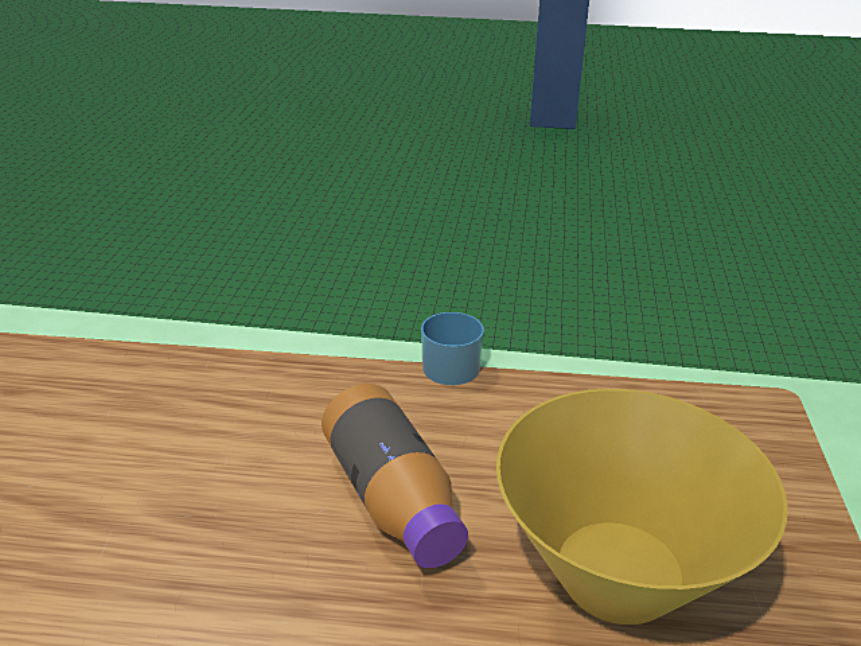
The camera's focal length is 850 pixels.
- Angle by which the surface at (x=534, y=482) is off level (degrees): 62
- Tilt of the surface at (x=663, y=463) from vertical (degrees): 28
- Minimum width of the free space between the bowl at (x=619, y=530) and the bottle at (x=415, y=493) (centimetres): 3.0
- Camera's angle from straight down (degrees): 57
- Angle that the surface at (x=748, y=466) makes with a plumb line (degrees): 27
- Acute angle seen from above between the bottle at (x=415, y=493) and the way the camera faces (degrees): 26
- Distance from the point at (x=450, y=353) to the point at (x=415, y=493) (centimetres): 14.4
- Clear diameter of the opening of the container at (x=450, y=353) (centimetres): 3.9
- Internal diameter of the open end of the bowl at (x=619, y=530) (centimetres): 12.8
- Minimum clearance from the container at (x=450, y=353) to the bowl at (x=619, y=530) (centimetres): 11.8
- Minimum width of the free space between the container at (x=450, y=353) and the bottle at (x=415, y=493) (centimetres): 5.9
